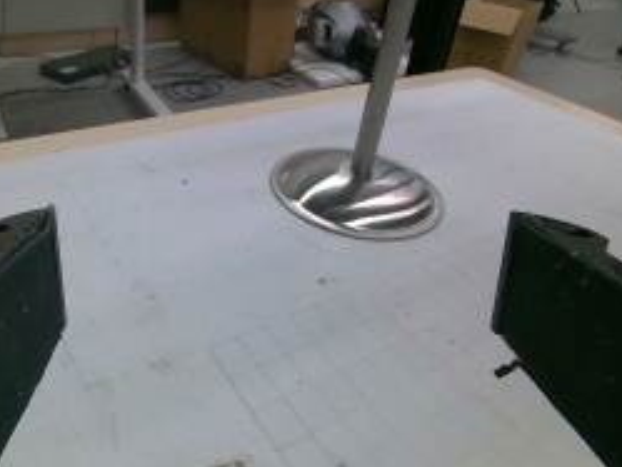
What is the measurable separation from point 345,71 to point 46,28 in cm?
139.0

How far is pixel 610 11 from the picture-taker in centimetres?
479.3

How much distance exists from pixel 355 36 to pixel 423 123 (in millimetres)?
2187

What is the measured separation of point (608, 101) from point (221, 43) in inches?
76.46

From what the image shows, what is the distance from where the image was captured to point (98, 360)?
0.290 m

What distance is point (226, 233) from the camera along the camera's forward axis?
15.94 inches

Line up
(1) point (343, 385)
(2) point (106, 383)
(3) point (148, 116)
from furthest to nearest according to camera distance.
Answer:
(3) point (148, 116) > (1) point (343, 385) > (2) point (106, 383)

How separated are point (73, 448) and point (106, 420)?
0.020m

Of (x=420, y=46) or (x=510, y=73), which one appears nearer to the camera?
(x=420, y=46)

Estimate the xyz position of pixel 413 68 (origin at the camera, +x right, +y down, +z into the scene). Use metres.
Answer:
(0.305, -0.503, 1.699)

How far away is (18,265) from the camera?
7.2 cm

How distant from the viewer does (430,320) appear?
367mm

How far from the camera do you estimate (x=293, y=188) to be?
1.530 ft

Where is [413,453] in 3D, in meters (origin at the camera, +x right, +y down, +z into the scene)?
(0.049, 0.109, 0.285)

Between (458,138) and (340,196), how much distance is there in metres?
0.213

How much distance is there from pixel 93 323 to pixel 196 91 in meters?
2.057

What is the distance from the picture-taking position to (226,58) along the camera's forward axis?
7.994 ft

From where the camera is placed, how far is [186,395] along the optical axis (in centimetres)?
28.4

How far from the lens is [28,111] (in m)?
1.856

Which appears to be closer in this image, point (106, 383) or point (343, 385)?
point (106, 383)

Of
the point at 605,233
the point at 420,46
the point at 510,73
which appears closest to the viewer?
the point at 605,233

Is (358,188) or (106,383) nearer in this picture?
(106,383)

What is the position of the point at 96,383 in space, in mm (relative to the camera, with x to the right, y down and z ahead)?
(-114, 80, 278)
